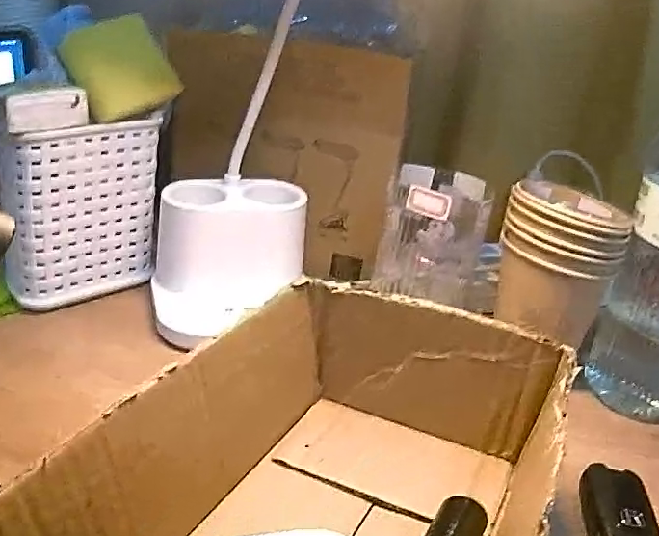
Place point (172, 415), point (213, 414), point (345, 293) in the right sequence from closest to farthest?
point (172, 415), point (213, 414), point (345, 293)

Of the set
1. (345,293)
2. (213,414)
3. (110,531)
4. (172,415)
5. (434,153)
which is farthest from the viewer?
(434,153)

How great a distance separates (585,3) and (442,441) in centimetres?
36.1

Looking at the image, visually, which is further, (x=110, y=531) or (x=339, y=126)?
(x=339, y=126)

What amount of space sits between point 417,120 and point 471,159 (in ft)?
0.18

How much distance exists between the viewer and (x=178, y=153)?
0.41 meters

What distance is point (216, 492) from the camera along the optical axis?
0.22 m

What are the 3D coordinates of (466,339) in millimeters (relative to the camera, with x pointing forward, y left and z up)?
(257, -61, -30)

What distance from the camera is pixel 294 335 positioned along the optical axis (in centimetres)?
26.7

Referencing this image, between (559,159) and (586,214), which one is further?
(559,159)

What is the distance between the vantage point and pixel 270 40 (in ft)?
1.12

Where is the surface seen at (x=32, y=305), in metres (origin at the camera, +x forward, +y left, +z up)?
(0.335, 0.182, -0.016)

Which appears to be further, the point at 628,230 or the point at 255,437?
the point at 628,230

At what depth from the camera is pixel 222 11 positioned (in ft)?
1.49

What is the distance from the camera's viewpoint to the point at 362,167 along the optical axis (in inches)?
15.13

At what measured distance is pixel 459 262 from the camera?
1.076ft

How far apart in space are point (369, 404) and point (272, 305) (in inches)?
3.03

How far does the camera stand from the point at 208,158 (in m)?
0.40

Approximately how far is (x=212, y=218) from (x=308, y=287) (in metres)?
0.10

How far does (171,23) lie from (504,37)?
10.54 inches

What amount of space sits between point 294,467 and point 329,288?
0.08 m

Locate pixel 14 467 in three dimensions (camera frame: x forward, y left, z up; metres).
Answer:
(0.223, 0.138, -0.082)

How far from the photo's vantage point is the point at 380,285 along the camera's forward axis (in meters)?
0.35
